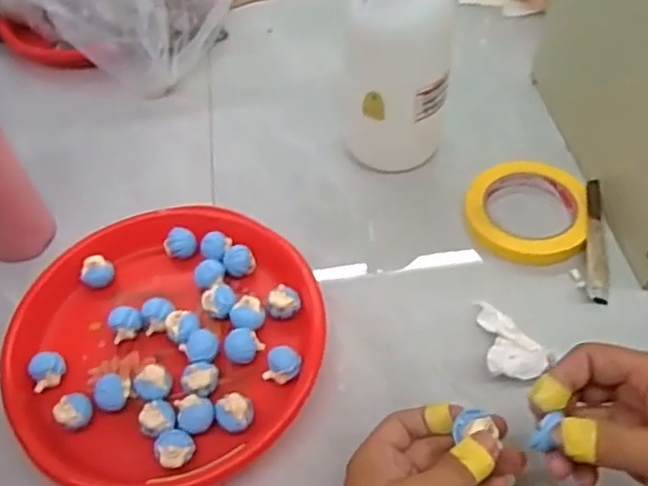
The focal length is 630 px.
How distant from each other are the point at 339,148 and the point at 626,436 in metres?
0.40

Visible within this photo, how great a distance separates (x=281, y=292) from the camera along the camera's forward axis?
1.699ft

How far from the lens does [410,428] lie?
1.410ft

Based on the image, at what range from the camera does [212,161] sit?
2.167 ft

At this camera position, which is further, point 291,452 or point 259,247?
point 259,247

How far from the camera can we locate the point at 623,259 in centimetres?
55.4

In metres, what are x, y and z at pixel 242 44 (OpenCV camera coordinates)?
(-0.101, -0.242, 0.766)

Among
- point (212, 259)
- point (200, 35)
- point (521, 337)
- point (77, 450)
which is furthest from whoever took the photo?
point (200, 35)

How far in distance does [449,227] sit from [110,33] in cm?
43.7

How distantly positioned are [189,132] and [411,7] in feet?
0.92

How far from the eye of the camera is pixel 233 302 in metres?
0.52

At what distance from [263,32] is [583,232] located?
446 mm

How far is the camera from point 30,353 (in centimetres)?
49.6

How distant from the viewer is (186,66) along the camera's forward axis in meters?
0.74

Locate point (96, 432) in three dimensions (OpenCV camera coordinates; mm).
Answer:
(-172, 143, 465)

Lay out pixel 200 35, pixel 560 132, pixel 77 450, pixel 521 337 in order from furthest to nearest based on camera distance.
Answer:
pixel 200 35, pixel 560 132, pixel 521 337, pixel 77 450

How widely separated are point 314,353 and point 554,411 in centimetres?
17.7

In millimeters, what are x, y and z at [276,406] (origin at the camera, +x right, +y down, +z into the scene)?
(-37, 125, 482)

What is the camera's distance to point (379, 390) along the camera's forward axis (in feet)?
1.63

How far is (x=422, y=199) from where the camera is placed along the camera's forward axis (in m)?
0.59

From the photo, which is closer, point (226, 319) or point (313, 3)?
point (226, 319)

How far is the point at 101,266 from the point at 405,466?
0.31m

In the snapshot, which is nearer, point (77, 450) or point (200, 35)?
point (77, 450)
